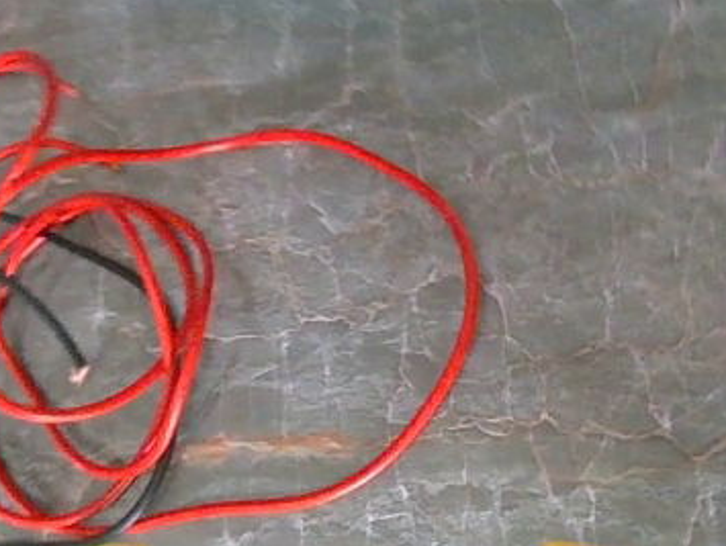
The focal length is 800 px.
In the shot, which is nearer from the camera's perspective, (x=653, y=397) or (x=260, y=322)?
(x=653, y=397)

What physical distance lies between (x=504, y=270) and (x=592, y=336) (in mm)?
26

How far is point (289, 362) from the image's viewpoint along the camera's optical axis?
211mm

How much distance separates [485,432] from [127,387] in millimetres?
93

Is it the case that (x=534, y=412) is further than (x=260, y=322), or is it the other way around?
(x=260, y=322)

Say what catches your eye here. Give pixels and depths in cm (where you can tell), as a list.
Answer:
- desk [702, 105]: 18.8 cm
- red-and-black cables [68, 352]

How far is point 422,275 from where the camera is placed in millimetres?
203

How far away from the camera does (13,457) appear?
0.24 meters

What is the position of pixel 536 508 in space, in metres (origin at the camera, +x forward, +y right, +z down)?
(0.180, 0.039, 0.053)

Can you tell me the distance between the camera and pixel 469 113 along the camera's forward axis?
0.21 m

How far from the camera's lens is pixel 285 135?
8.88 inches

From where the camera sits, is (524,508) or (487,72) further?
(487,72)

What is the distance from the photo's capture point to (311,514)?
0.20 metres

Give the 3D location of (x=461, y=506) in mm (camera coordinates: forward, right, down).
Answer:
(186, 23, 54)

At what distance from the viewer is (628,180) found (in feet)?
0.62

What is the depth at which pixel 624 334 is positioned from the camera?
0.18 m

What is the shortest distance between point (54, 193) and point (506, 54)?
147mm

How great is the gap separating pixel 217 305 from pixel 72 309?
51mm
